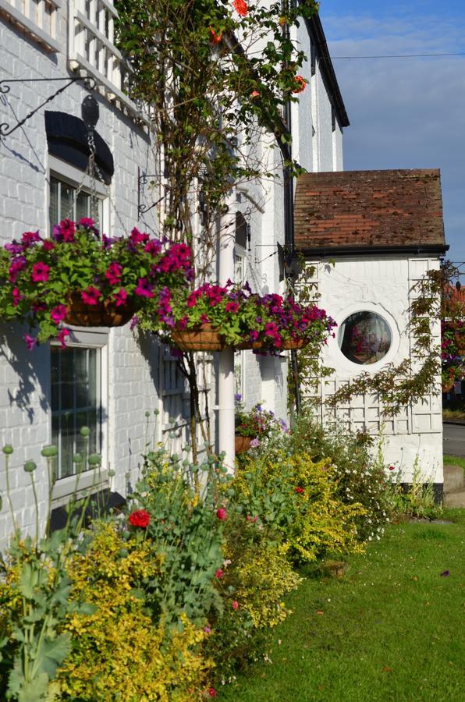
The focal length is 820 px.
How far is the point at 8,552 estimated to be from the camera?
375 centimetres

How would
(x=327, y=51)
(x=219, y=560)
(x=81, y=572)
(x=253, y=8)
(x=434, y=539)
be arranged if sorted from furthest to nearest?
(x=327, y=51), (x=434, y=539), (x=253, y=8), (x=219, y=560), (x=81, y=572)

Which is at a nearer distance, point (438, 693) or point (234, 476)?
point (438, 693)

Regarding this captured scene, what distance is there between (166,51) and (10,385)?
3.74m

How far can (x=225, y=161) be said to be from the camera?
7.84 metres

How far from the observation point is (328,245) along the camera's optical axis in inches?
504

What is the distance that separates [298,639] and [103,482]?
183 centimetres

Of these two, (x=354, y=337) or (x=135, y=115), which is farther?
(x=354, y=337)

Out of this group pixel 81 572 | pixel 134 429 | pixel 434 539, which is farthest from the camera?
pixel 434 539

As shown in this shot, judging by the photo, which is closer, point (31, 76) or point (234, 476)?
point (31, 76)

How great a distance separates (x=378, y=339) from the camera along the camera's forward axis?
12.8 metres

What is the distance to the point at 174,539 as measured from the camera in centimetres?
466

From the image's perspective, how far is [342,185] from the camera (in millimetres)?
13797

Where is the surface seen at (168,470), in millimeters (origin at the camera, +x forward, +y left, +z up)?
(5484, 425, -800)

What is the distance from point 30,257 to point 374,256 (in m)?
9.32

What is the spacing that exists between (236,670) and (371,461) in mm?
6992

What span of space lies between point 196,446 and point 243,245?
356 centimetres

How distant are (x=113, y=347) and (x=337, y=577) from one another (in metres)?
3.37

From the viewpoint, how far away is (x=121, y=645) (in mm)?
3697

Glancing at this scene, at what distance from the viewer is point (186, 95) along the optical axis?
7.32m

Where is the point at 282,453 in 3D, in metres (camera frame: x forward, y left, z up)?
(8.35, -0.50, -1.04)

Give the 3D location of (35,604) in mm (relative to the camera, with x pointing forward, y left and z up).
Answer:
(3477, 834, -1075)

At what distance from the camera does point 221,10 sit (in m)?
7.27
